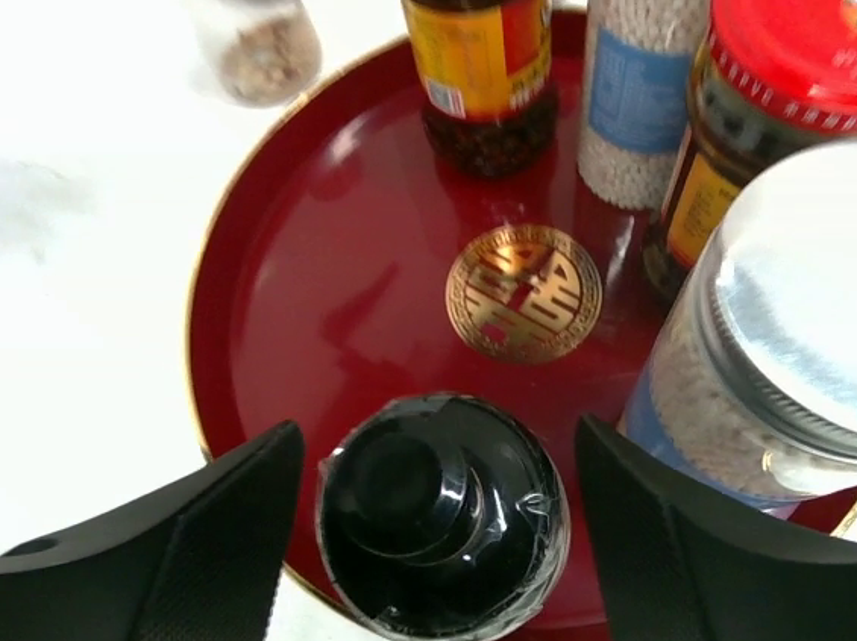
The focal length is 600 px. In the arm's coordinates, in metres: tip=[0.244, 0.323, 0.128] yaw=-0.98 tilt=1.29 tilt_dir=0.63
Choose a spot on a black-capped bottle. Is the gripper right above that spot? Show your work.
Black-capped bottle: at (440, 515)
Going straight down, the gripper lands at: (437, 431)
Gap right in the image ≈ 0.008 m
Gap up in the image ≈ -0.027 m
Image right, in the arm's axes = (cos(yaw), sin(yaw)) = (cos(-0.98), sin(-0.98)) = (0.557, -0.830)
Image up, in the arm's axes = (-sin(yaw), cos(yaw)) = (0.830, 0.557)
Move = gap right × image right + gap up × image up = 0.008 × (0.557, -0.830) + (-0.027) × (0.830, 0.557) = (-0.018, -0.022) m
Goal = tip + move = (0.244, 0.323) + (-0.018, -0.022) = (0.226, 0.301) m
Length of the move = √((-0.018)² + (-0.022)²) = 0.028 m
Lined up (within 0.02 m)? 0.028 ≥ 0.02, so no
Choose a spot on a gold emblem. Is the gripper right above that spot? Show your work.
Gold emblem: at (524, 294)
Going straight down, the gripper lands at: (437, 431)
Gap right in the image ≈ 0.021 m
Gap up in the image ≈ 0.092 m
Image right, in the arm's axes = (cos(yaw), sin(yaw)) = (cos(-0.98), sin(-0.98)) = (0.557, -0.830)
Image up, in the arm's axes = (-sin(yaw), cos(yaw)) = (0.830, 0.557)
Move = gap right × image right + gap up × image up = 0.021 × (0.557, -0.830) + 0.092 × (0.830, 0.557) = (0.088, 0.034) m
Goal = tip + move = (0.244, 0.323) + (0.088, 0.034) = (0.332, 0.357) m
Length of the move = √(0.088² + 0.034²) = 0.094 m
Lined up (within 0.02 m)? 0.094 ≥ 0.02, so no
